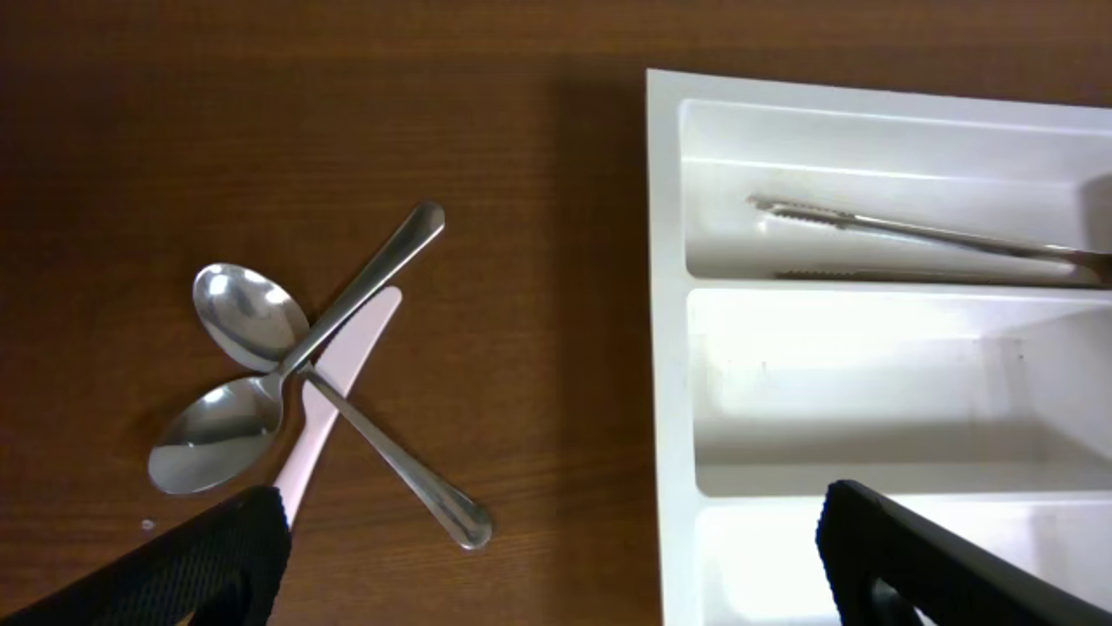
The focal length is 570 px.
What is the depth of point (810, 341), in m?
0.325
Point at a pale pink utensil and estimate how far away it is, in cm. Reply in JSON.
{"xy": [344, 355], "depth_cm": 29.1}
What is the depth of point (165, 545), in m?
0.070
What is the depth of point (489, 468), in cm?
29.0
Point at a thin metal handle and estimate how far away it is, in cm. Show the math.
Position in the image: (423, 225)
Opposite edges: (277, 371), (440, 207)
Span in pixels = √((440 - 277)² + (371 - 207)²) = 231 px
Real span ≈ 12.1 cm
Distance = focal length × real span / span in pixels = 570 × 12.1 / 231 = 29.9 cm
